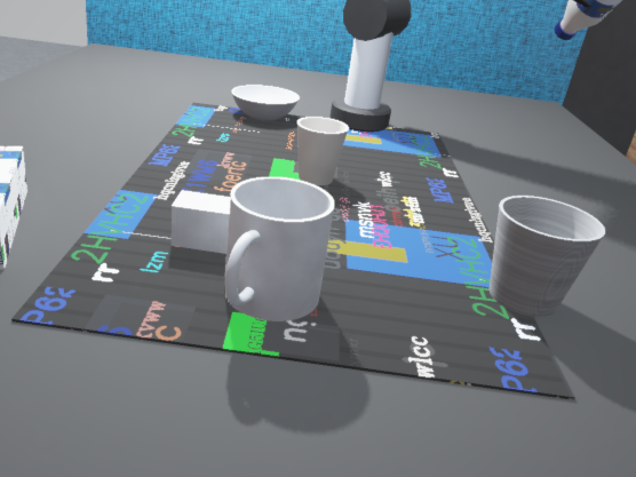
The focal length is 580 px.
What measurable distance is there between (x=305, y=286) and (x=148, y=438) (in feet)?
0.591

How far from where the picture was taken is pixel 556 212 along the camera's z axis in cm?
58.5

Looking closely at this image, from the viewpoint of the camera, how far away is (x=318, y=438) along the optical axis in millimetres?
395

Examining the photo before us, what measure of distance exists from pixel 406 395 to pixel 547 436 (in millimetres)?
101

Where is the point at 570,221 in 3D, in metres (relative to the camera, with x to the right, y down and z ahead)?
(0.243, -0.017, 0.579)

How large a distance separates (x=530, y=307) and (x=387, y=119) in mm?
545

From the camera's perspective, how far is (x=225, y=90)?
1.150 m

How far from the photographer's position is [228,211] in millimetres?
569

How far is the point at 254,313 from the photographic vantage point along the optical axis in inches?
19.50

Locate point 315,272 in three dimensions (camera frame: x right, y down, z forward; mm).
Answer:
(-3, 29, 494)

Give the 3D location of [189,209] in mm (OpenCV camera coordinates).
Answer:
(-127, -28, 564)

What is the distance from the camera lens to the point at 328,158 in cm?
75.2

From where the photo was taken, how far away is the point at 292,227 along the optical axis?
0.456 meters

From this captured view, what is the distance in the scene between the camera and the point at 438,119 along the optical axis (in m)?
1.152

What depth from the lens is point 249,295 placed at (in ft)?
1.577

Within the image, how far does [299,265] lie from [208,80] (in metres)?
0.841
